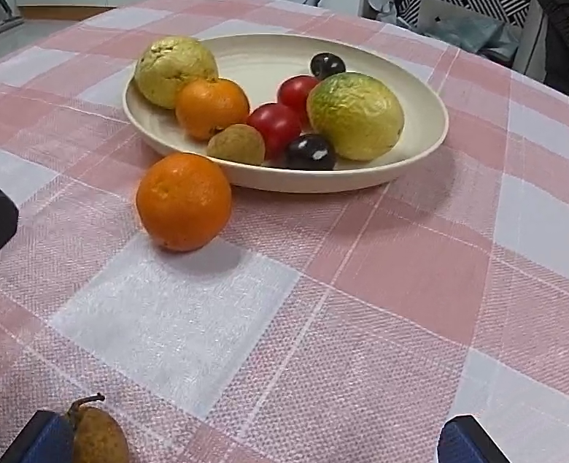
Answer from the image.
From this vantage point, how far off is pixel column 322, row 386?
153 mm

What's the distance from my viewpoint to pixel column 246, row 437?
136 mm

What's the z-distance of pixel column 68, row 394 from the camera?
139 mm

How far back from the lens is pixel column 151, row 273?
185 mm

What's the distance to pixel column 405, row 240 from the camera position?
214 mm

